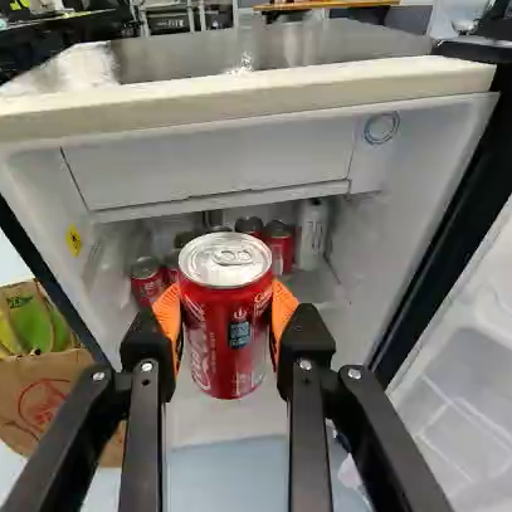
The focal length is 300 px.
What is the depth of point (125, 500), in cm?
8.3
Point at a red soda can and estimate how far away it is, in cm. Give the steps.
Location: (149, 284)
Endpoints: (131, 284), (162, 277)
Apparent size = sqrt((162 - 131)^2 + (284 - 277)^2) = 32 px
Physical size: about 5.5 cm
Depth = focal length * physical size / apparent size = 300 * 5.5 / 32 = 51.6 cm
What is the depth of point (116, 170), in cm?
33.0
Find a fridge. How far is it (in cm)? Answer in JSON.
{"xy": [458, 171], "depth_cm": 28.5}
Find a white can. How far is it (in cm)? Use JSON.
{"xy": [313, 215], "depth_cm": 53.0}
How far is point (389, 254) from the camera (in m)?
0.409
